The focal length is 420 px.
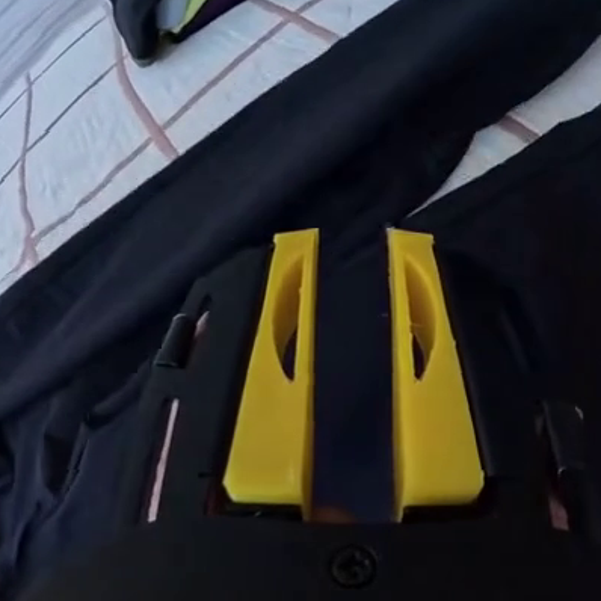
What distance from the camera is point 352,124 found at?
0.286 metres

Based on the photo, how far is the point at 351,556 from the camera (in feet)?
0.178

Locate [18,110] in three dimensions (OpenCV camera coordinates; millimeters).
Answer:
(-523, -323, 627)

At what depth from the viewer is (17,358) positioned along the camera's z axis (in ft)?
1.234

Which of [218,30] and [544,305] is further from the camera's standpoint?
[218,30]

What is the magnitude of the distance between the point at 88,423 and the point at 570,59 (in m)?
0.476

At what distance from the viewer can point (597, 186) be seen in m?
0.230

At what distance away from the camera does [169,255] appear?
0.328 m

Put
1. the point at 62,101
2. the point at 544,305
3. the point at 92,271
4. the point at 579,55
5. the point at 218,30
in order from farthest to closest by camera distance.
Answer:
the point at 62,101 → the point at 218,30 → the point at 92,271 → the point at 579,55 → the point at 544,305

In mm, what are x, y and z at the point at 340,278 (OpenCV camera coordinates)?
(26, -14, 277)

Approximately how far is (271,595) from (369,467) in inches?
8.16

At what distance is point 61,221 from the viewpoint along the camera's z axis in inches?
17.81

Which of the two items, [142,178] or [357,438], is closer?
[357,438]

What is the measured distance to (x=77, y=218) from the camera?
1.449 ft

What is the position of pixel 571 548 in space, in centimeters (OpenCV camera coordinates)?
(3.8, 3.8, 4.9)

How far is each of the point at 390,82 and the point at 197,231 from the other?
188 mm

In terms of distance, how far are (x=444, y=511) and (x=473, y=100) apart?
0.304m

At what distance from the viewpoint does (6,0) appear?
110.9 centimetres

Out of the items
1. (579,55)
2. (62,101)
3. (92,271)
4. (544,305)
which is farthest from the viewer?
(62,101)

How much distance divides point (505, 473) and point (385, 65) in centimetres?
32.1

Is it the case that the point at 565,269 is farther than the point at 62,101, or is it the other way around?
the point at 62,101

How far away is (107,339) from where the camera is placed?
322 millimetres

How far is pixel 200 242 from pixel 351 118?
0.144 m
